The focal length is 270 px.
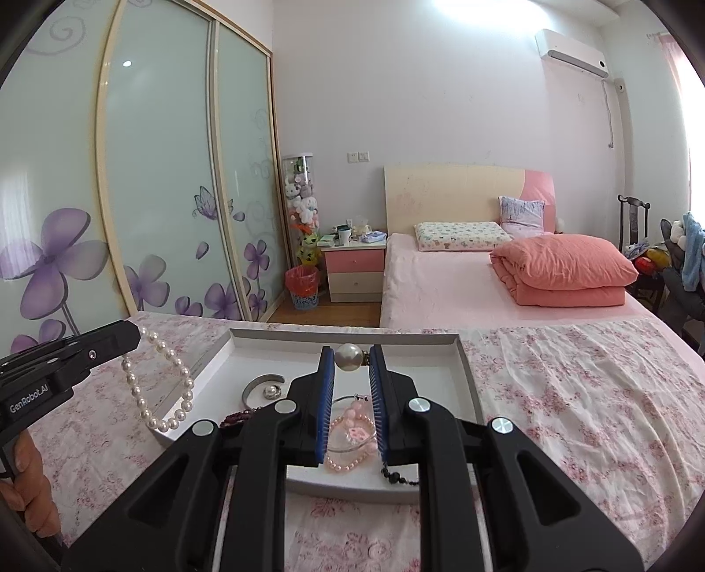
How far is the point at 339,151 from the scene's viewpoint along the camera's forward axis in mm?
2016

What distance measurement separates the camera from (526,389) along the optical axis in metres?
0.254

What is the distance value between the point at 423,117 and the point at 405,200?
720 mm

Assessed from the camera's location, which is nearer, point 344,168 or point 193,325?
point 193,325

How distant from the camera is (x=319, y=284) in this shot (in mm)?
2196

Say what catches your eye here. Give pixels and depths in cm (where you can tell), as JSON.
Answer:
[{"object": "pink nightstand", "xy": [355, 273], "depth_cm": 201.1}, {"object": "orange quilt", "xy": [564, 269], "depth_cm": 86.6}, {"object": "pink bead bracelet", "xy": [353, 445]}, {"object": "silver cuff", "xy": [260, 390], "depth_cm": 29.8}, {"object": "red bin", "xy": [302, 288], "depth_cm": 199.4}, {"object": "black bead string", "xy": [399, 478]}]

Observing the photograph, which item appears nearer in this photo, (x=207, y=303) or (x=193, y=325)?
(x=193, y=325)

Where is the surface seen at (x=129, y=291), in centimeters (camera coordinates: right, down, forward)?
(-84.1, 2.2, 77.2)

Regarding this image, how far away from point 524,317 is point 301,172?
179.3cm

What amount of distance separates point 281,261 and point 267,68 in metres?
1.762

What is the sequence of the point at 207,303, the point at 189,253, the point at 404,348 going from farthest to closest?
the point at 207,303, the point at 189,253, the point at 404,348

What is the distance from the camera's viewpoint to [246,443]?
0.060m

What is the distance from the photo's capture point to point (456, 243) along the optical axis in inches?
64.77

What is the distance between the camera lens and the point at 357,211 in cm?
218.8

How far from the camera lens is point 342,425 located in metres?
0.248

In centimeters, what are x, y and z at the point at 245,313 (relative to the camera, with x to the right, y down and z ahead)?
(-69.6, 18.4, 168.1)

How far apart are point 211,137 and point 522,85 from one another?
8.012 ft

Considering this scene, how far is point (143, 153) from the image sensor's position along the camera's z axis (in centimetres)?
80.9
